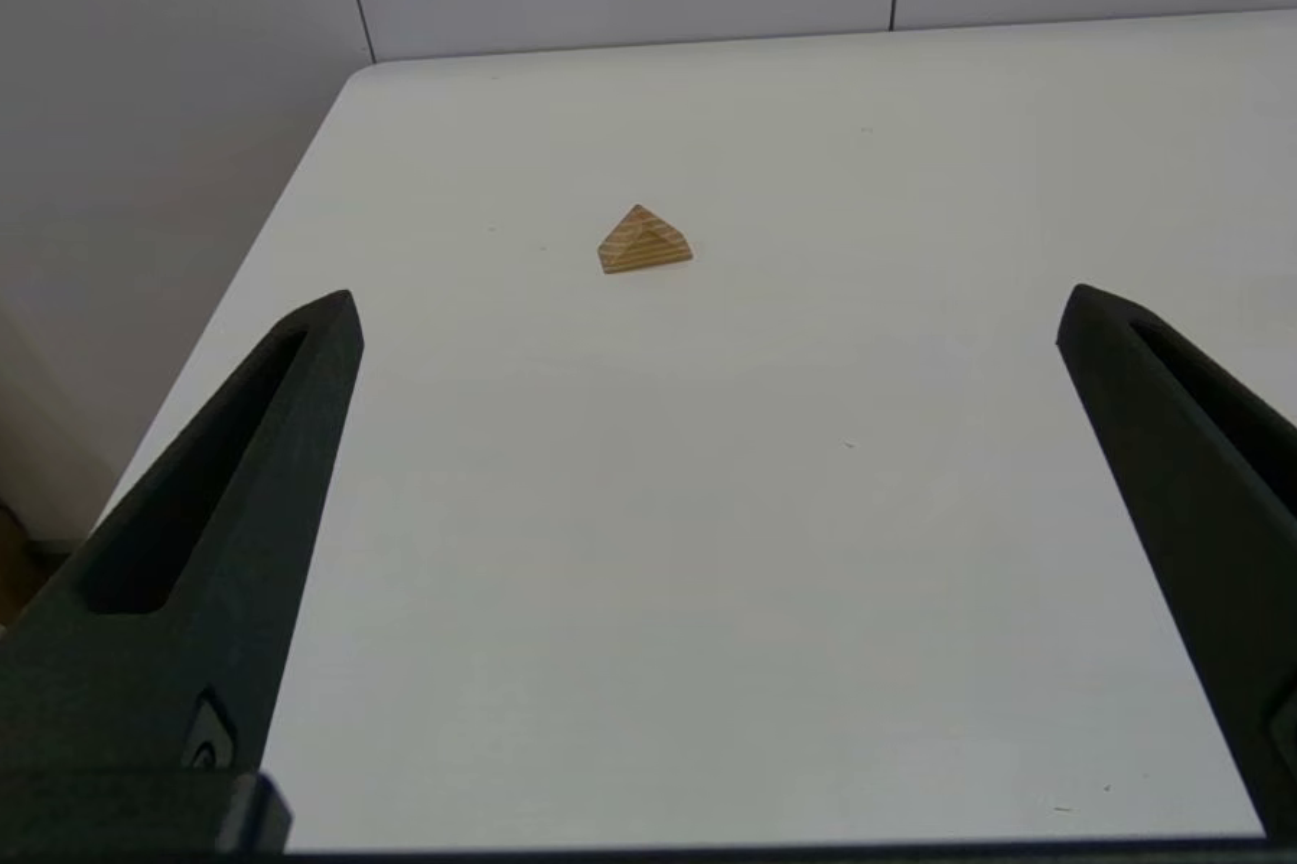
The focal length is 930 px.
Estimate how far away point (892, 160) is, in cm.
56.8
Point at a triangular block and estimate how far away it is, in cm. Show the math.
Position in the image: (645, 241)
Opposite edges: (602, 242), (676, 230)
Span in the image = sqrt((676 - 602)**2 + (242 - 230)**2) = 75 px
Real span ~ 4.0 cm
Distance = focal length * real span / span in the image = 930 * 4.0 / 75 = 49.6 cm
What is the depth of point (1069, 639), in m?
0.322
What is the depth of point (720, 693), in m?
0.314
